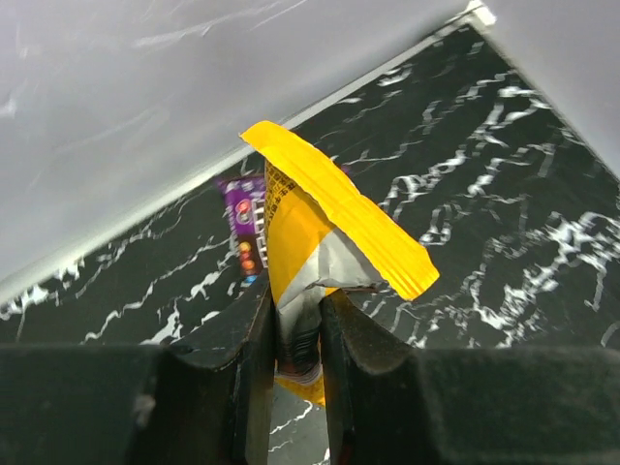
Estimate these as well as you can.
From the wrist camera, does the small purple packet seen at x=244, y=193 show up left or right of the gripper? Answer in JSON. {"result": "left"}
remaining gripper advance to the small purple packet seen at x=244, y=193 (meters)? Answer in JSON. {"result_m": 0.16}
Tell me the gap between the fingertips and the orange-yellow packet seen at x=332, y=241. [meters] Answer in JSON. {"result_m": 0.06}
